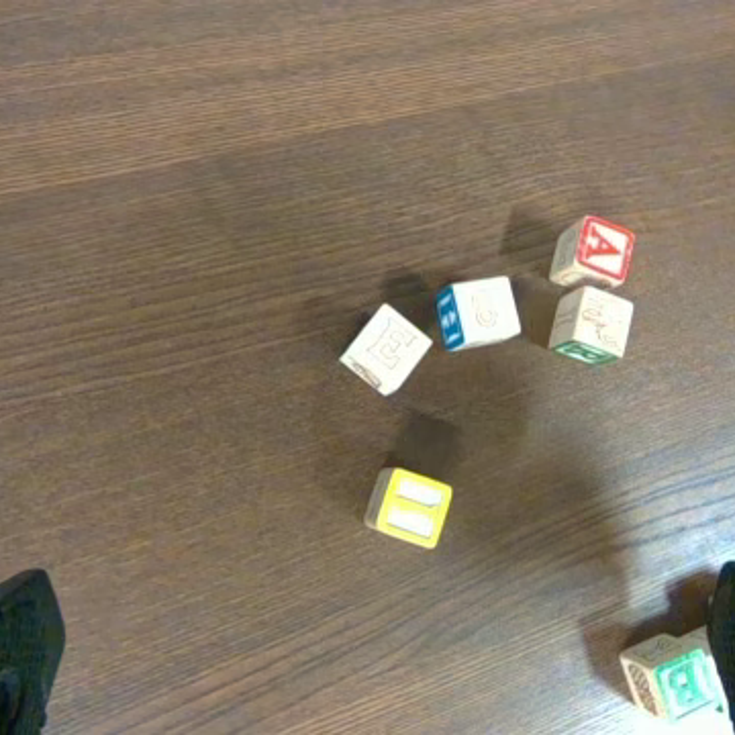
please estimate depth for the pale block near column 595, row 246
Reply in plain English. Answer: The pale block near column 595, row 246 sits 350 millimetres from the camera.
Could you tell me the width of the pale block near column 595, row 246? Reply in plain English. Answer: To fit around the pale block near column 595, row 246, the fingers should spread 39 millimetres.
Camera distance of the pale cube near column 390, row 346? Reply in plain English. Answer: The z-distance from the camera to the pale cube near column 390, row 346 is 317 millimetres.
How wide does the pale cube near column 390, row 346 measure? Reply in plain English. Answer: Measured across, the pale cube near column 390, row 346 comes to 29 millimetres.
